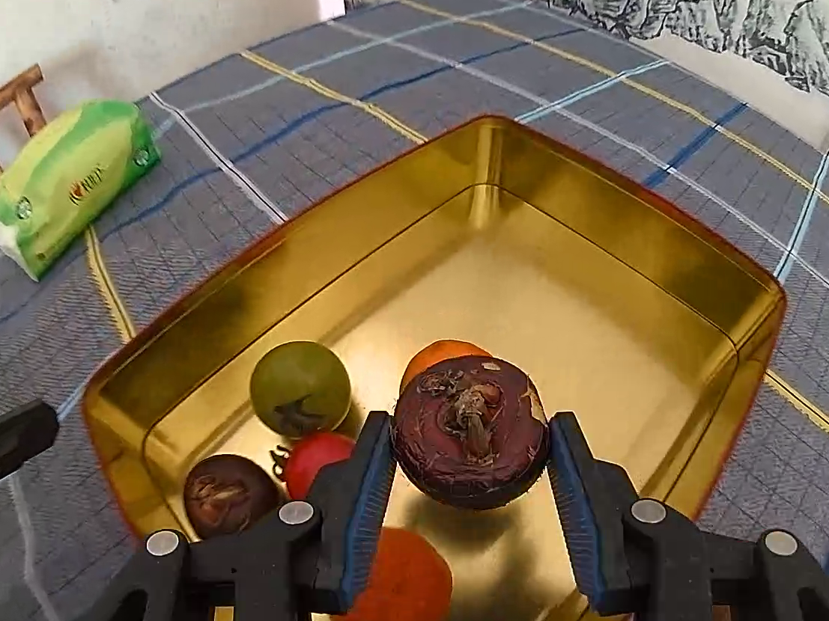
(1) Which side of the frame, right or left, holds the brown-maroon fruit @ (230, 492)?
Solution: left
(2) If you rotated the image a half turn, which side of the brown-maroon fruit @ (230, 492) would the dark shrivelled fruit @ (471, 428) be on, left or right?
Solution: left
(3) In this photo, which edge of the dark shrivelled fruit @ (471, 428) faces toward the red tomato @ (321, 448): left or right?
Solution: left
